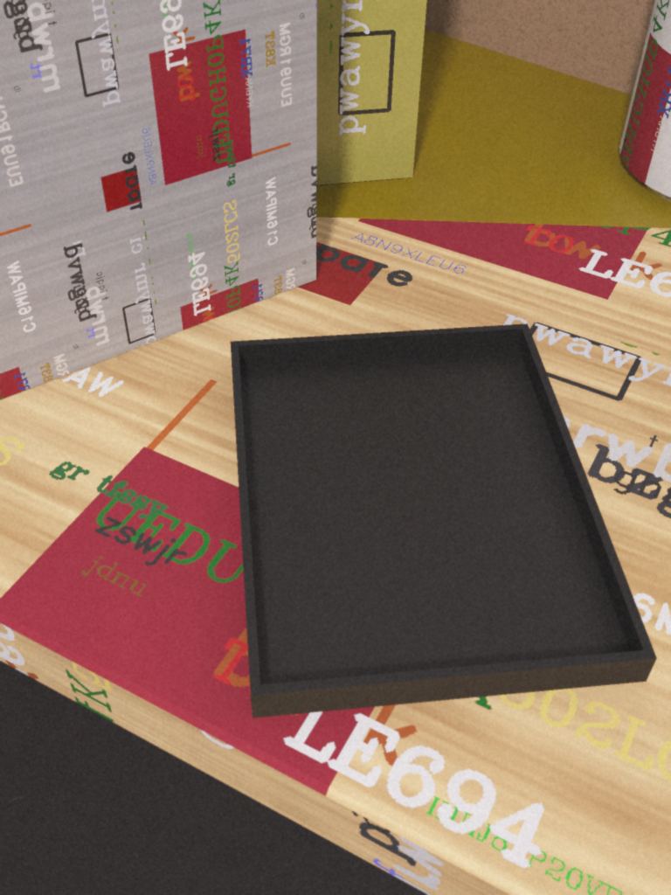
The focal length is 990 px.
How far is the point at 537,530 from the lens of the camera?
303mm

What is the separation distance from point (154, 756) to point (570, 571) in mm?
825

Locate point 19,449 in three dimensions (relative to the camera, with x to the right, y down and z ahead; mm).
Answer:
(-105, 1, 327)

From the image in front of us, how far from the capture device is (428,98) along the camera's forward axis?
50.1 centimetres

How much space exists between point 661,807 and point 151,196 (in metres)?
0.237

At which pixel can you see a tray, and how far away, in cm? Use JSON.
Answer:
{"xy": [419, 525], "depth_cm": 30.3}

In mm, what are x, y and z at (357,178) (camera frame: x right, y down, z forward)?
(10, -121, 443)

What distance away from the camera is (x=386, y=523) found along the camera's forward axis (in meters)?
0.304

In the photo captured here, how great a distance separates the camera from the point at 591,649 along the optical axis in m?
0.273

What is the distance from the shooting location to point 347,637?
0.275 metres

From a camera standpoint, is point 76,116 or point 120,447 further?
point 120,447

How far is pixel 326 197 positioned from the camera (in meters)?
0.436

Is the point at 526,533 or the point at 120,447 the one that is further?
the point at 120,447

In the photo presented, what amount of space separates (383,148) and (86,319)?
0.546 feet

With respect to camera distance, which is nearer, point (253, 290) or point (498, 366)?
point (498, 366)

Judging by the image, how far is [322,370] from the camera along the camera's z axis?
352 millimetres

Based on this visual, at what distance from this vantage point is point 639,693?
0.268 m

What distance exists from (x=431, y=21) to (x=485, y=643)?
1.331 feet
